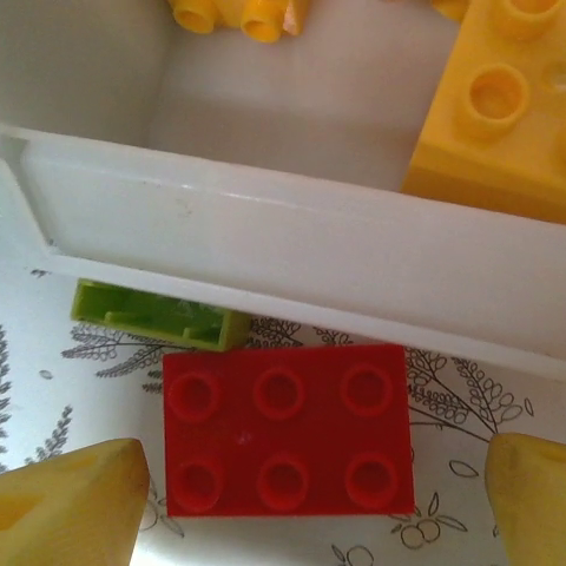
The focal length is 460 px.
(1) Drawing a vertical line through the red brick at (287, 430), how many of the lime green brick at (155, 316) and the red brick at (287, 430) lie strictly to its right in the picture: one or none?
Solution: none
(2) If the red brick at (287, 430) drifted to the left in the image, would it gain clearance from the lime green brick at (155, 316)?
Solution: no
